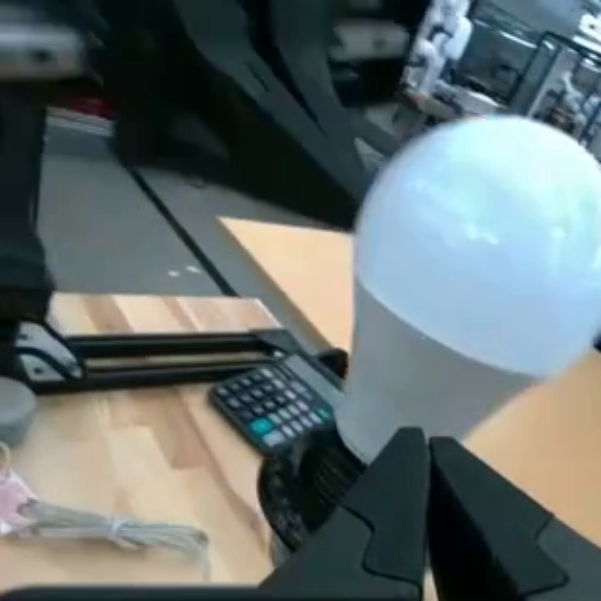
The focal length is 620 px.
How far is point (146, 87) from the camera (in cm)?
17.1
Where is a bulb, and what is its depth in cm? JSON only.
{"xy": [492, 222], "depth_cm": 11.8}
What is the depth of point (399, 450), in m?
0.09
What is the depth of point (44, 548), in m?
0.48
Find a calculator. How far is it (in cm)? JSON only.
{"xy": [280, 399], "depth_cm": 71.7}
